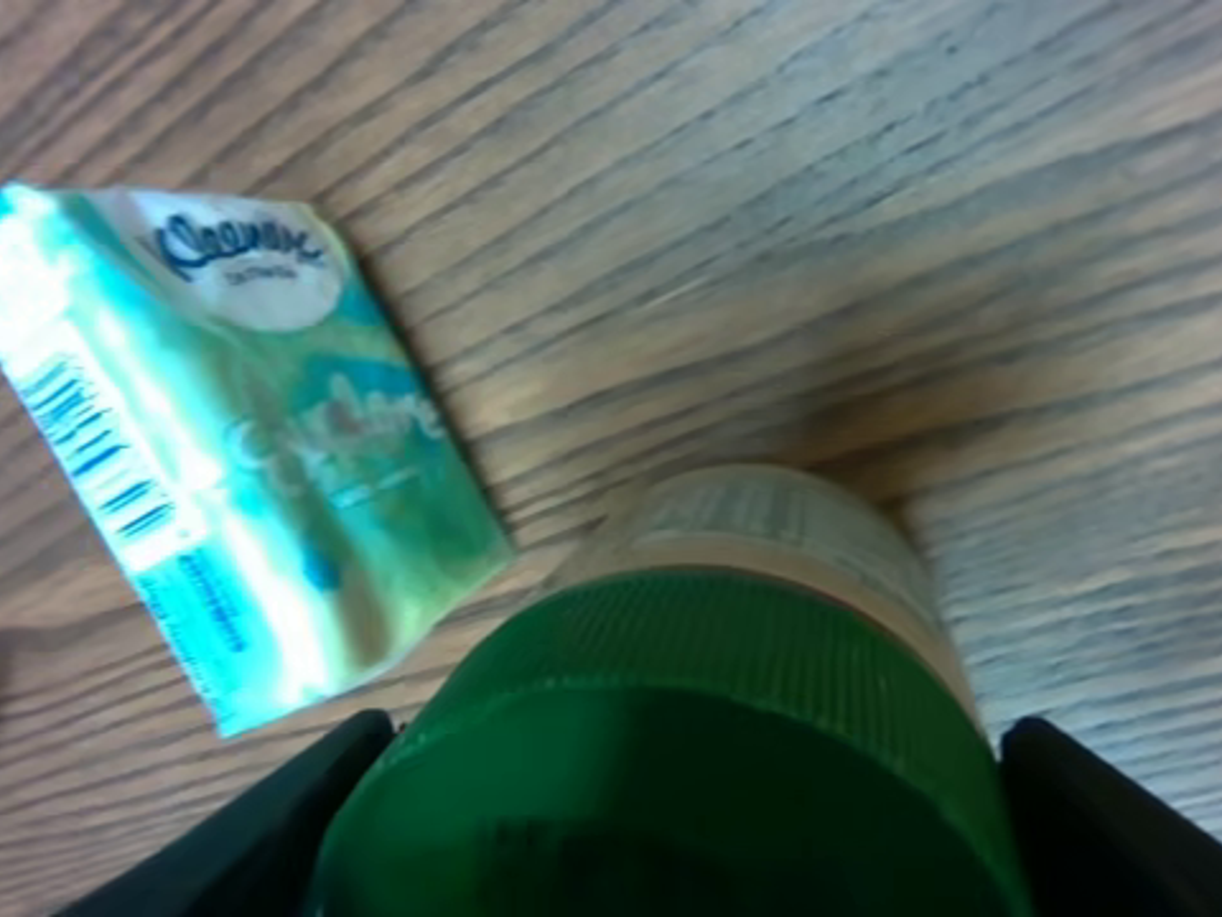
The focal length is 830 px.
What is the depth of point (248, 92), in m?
0.148
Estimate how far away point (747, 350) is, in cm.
14.2
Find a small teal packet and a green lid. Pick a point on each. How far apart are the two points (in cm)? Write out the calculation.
Small teal packet: at (174, 309), depth ≈ 10.8 cm
Green lid: at (688, 750), depth ≈ 6.3 cm
Gap in the image plane ≈ 8.1 cm
Depth gap = 10.8 - 6.3 = 4.5 cm
Total distance = √(gap in the image plane² + depth gap²) = √(8.1² + 4.5²) = 9.3 cm
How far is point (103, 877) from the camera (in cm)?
19.4
